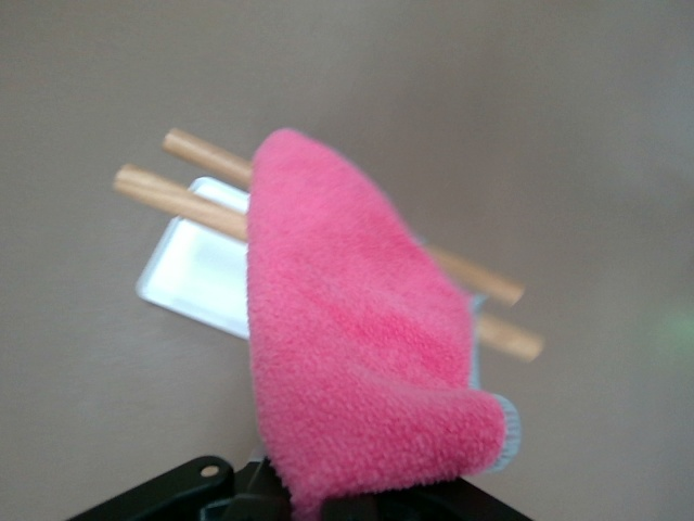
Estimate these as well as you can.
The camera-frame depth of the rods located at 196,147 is 0.233 m.
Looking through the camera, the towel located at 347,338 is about 0.121 m away.
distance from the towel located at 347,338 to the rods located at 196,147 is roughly 0.165 m
